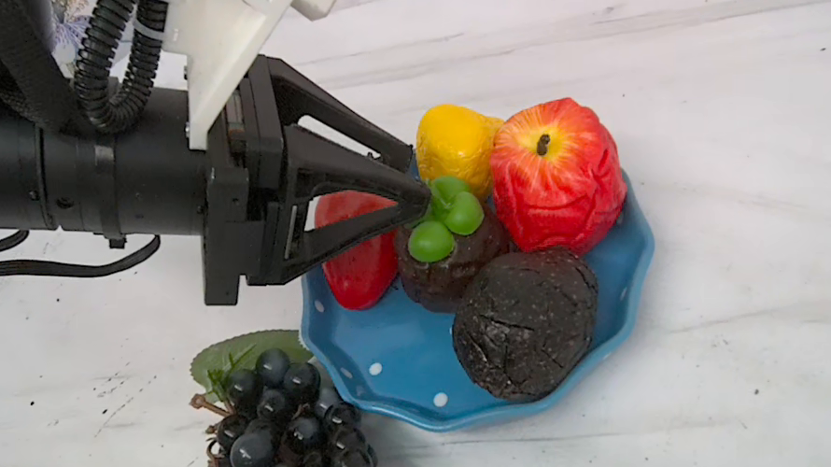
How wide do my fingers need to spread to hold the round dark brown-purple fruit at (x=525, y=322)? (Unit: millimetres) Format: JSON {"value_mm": 57}
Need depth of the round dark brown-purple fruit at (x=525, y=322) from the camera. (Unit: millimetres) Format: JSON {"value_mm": 266}
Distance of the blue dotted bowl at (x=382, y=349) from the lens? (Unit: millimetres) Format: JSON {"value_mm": 349}
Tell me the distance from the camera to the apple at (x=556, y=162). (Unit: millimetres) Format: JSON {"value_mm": 298}
